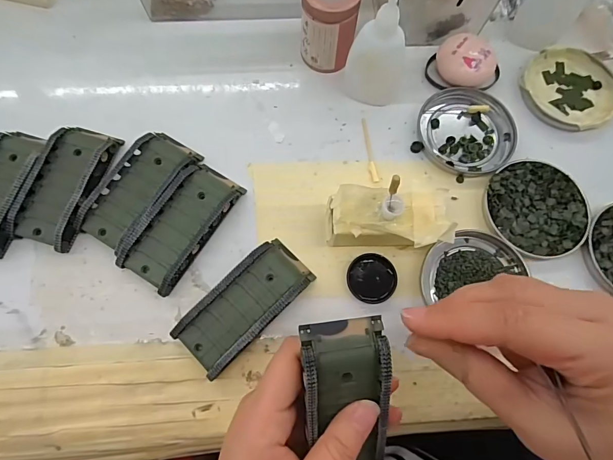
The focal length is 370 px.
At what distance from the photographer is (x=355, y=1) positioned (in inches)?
10.98

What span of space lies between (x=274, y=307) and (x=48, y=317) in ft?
0.531

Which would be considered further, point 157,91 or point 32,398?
point 157,91

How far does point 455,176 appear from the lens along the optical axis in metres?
0.304

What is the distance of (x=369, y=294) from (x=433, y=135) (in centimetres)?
14.7

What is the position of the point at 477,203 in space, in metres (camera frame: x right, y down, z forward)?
(0.137, -0.021, 0.298)

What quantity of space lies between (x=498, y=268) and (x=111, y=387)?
0.921ft

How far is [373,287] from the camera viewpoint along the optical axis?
272mm

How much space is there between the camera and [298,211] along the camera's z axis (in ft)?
0.959

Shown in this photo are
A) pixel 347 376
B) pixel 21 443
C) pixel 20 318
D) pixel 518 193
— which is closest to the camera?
pixel 347 376

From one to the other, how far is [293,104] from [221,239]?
132 mm

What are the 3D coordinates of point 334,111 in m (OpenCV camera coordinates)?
(0.024, -0.101, 0.320)

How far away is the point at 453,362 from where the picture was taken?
0.567ft

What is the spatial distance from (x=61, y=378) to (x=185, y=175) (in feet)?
0.524

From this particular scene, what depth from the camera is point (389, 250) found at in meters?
0.285

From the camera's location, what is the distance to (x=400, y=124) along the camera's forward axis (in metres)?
0.317

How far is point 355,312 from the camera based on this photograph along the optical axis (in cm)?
26.9

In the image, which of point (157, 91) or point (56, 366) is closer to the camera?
point (56, 366)

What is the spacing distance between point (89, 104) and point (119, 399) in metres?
0.237

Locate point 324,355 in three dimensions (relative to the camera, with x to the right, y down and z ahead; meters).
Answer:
(0.009, 0.061, 0.182)

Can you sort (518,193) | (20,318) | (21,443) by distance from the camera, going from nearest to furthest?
(21,443)
(20,318)
(518,193)

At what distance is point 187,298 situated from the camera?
0.271 m

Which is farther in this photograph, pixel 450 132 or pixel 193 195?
pixel 450 132
